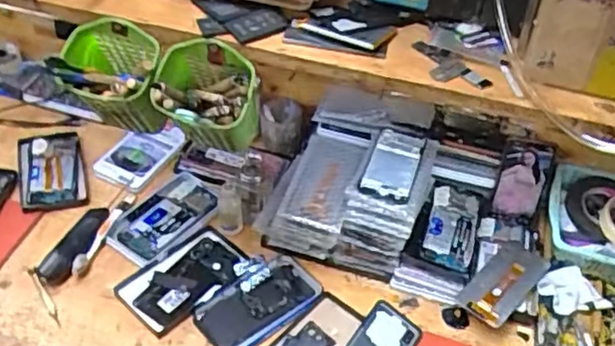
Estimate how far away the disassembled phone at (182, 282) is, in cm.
94.9
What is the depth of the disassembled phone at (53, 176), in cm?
104.3
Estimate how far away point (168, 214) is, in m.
1.008
